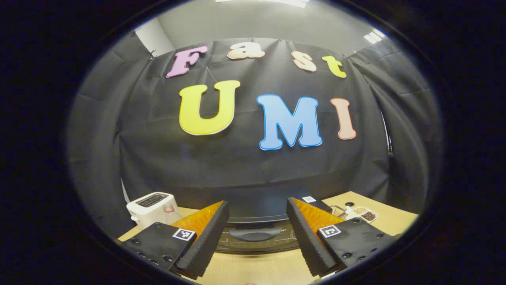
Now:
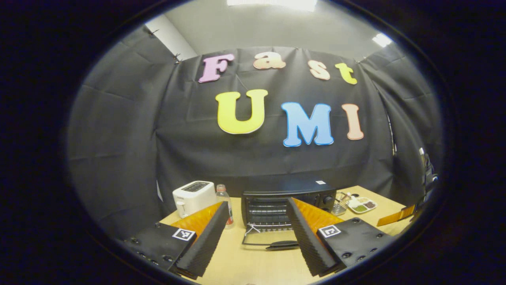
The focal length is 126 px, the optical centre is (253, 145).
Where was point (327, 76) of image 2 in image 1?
[313, 68]
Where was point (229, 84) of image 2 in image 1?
[197, 77]
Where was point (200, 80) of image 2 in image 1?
[167, 75]
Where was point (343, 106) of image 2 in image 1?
[332, 100]
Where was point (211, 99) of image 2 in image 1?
[175, 95]
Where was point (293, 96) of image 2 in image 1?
[273, 89]
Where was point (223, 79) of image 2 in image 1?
[192, 72]
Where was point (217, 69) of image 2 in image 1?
[187, 62]
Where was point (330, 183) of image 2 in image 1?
[319, 190]
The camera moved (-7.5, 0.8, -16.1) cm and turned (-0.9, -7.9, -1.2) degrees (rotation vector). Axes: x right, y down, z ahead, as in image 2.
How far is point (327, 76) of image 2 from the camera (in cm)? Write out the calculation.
In image 1: (313, 68)
Lens distortion: too large to triangulate
Estimated depth ~ 77.7 cm
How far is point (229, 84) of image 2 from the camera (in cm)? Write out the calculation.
In image 1: (197, 77)
Lens distortion: too large to triangulate
Estimated depth ~ 80.7 cm
